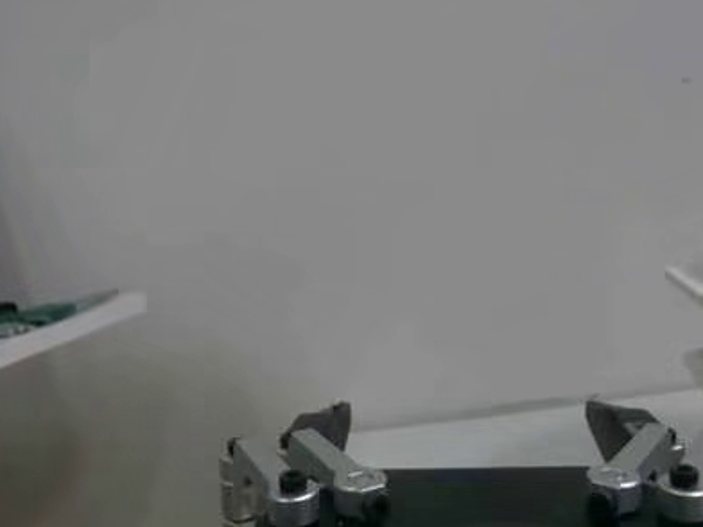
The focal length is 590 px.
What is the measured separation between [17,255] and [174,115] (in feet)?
0.899

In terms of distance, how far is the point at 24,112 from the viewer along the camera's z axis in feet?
2.464

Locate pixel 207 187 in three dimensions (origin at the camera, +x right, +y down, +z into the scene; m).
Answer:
(-0.161, -0.087, 0.708)

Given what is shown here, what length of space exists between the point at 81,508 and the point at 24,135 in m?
0.480

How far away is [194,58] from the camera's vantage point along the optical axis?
2.251 ft

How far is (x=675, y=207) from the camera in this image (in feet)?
1.889

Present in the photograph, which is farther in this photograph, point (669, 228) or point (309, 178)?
point (309, 178)

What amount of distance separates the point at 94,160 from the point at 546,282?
540mm

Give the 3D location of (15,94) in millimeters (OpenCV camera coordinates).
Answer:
(-385, -197, 750)

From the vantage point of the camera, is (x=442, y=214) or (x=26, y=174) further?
(x=26, y=174)

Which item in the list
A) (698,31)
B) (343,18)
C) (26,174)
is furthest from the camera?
(26,174)

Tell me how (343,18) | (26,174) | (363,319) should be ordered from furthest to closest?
(26,174)
(363,319)
(343,18)

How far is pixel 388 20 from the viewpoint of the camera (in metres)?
0.624

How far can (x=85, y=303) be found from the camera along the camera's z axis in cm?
58.9

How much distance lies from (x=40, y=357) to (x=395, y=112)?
54.5 cm

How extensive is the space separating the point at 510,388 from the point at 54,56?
644 mm

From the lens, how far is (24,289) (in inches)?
31.15

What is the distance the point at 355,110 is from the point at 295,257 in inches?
7.05

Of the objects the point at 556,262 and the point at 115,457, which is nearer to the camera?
the point at 556,262

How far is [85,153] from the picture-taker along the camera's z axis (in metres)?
0.740

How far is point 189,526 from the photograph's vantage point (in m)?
0.792

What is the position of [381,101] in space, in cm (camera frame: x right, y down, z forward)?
(3.4, -17.4, 64.0)

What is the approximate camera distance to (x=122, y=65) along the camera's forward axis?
71.0 cm
